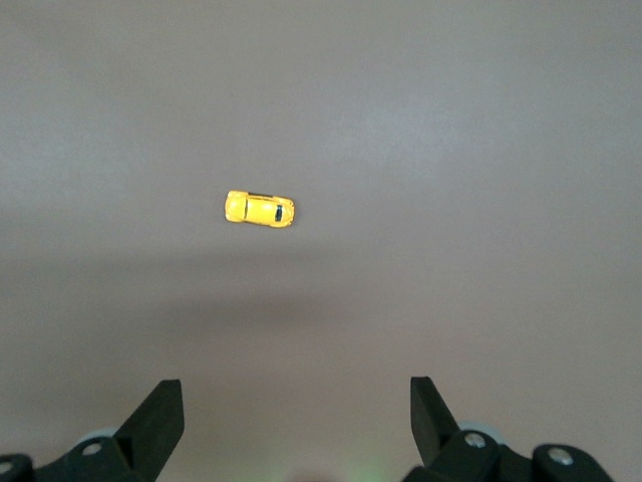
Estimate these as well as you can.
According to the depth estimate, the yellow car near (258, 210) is 0.570 meters from the camera.
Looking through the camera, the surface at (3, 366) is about 0.670 meters away.
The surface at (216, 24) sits 0.571 meters from the camera.
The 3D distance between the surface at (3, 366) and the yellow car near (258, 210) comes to 0.540 meters.
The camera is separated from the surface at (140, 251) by 0.629 meters.
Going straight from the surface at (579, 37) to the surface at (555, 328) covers 0.438 meters.
